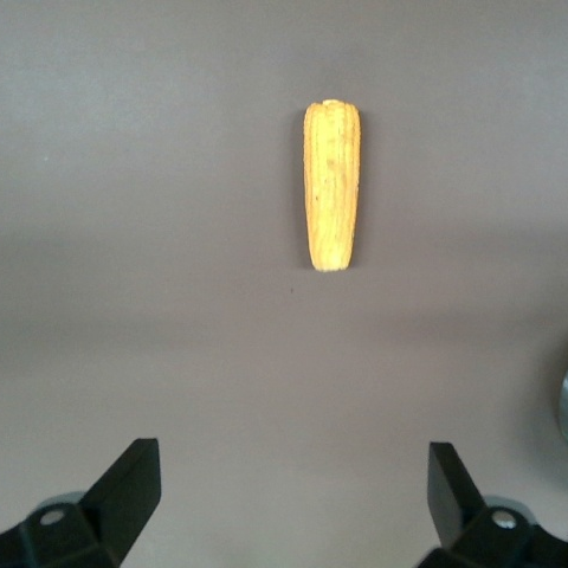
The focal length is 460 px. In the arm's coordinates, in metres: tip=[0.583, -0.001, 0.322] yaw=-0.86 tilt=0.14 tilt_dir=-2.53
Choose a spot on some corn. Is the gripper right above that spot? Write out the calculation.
Corn: at (331, 187)
Spot straight below the gripper: (318, 271)
Offset right in the picture ~ 0.015 m
Offset up in the picture ~ 0.080 m
Picture right, in the arm's axes = (cos(yaw), sin(yaw)) = (cos(-0.86), sin(-0.86)) = (0.652, -0.758)
Picture up, in the arm's axes = (-sin(yaw), cos(yaw)) = (0.758, 0.652)
Move = offset right * picture right + offset up * picture up = 0.015 * (0.652, -0.758) + 0.080 * (0.758, 0.652) = (0.070, 0.041) m
Target = tip + move = (0.583, -0.001) + (0.070, 0.041) = (0.653, 0.040) m
Distance to move = sqrt(0.070**2 + 0.041**2) = 0.081 m
Lined up (within 0.02 m)? 0.081 >= 0.02, so no
